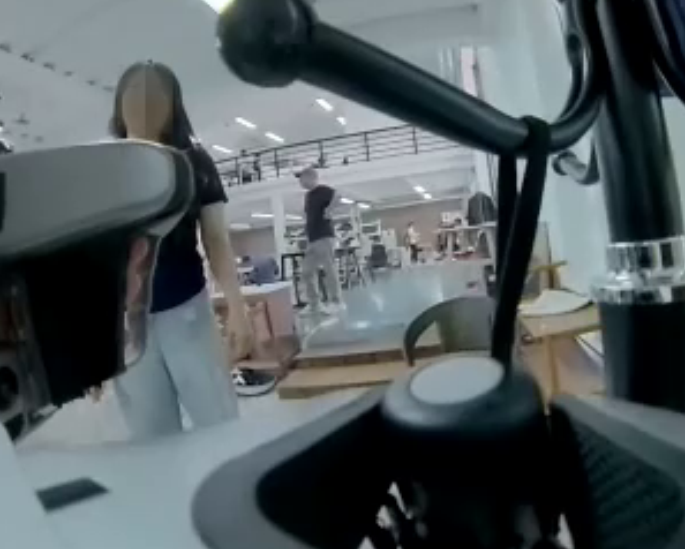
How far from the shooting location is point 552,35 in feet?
4.377

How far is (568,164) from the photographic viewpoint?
20.1 cm

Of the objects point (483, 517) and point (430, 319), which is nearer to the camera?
point (483, 517)

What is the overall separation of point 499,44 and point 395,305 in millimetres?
2605

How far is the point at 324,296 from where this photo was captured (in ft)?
13.064

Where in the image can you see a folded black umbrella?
[508,250]

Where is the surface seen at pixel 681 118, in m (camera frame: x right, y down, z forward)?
(0.931, -0.444, 0.609)

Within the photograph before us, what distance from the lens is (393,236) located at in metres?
3.798

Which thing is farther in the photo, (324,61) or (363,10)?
(363,10)

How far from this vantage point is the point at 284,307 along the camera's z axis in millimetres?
3323

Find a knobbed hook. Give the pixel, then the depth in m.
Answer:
[337,56], 0.067 m

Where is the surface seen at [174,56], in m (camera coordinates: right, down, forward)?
(-1.667, -1.861, 2.943)

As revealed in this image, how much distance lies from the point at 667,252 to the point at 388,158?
381.8cm

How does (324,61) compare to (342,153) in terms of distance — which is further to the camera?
(342,153)

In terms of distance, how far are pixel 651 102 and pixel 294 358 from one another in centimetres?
323.0

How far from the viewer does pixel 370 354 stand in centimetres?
309.3

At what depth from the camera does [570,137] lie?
0.087 metres

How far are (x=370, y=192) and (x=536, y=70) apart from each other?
2.603m

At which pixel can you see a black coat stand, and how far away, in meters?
[635,146], 0.090 meters

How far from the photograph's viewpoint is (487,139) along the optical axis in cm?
8.1
